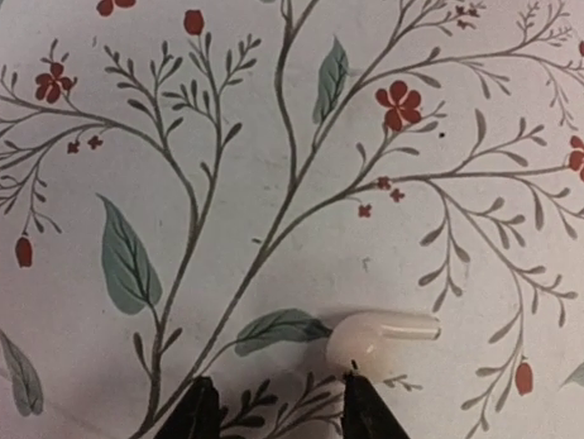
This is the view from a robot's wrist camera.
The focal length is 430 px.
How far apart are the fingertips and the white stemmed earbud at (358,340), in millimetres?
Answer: 25
